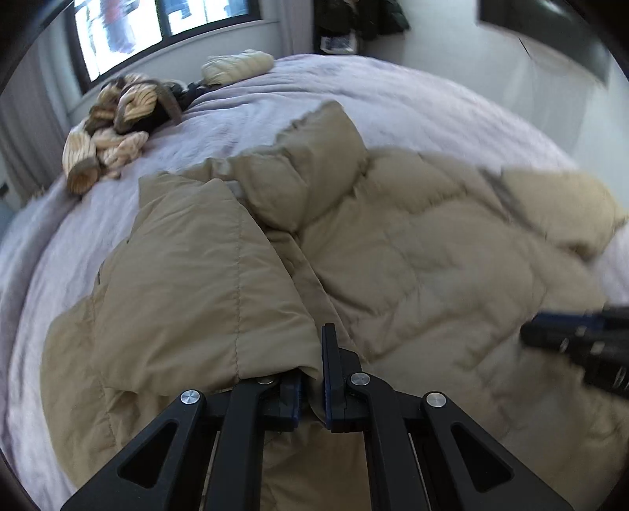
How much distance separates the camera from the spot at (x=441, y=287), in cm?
About 14.7 cm from the camera.
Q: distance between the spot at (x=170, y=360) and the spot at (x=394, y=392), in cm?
~8.3 cm
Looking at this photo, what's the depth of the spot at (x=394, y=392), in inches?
2.7 in, roughly.
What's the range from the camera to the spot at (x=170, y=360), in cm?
7.8 cm from the camera.
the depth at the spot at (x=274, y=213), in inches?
7.4 in or so.
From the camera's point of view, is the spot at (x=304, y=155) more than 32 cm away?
no
